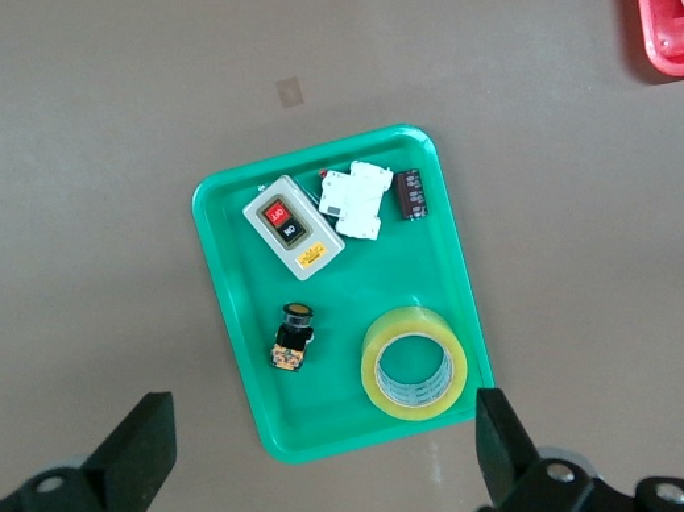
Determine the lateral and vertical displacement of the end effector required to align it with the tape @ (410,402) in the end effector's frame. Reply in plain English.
In the end effector's frame, pointing the fingers straight at the tape @ (410,402) calls for a shift of 6.3 cm to the right and 17.8 cm down.
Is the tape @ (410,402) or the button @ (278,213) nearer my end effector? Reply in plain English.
The hand is nearer to either the tape @ (410,402) or the button @ (278,213), and that one is the button.
